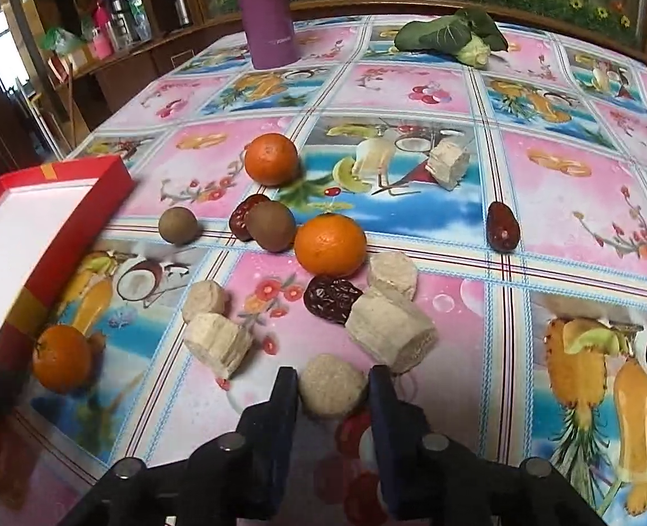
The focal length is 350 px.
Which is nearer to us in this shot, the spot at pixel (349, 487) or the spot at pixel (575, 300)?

The spot at pixel (349, 487).

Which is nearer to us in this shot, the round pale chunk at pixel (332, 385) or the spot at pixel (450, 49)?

The round pale chunk at pixel (332, 385).

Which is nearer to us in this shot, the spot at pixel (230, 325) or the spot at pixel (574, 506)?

The spot at pixel (574, 506).

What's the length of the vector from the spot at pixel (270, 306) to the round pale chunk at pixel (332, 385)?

57 millimetres.

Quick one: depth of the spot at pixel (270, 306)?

157 millimetres.

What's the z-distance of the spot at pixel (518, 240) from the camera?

151 millimetres.

